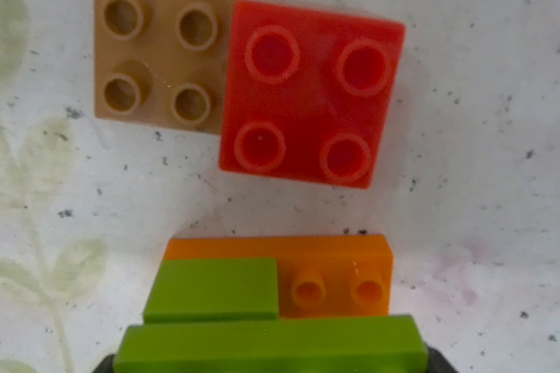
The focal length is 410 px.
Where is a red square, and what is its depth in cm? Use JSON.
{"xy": [315, 61], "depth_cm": 7.4}
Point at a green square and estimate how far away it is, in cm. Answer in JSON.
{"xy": [200, 289], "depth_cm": 10.2}
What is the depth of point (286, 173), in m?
0.081
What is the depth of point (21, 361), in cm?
13.7
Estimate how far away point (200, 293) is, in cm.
10.1
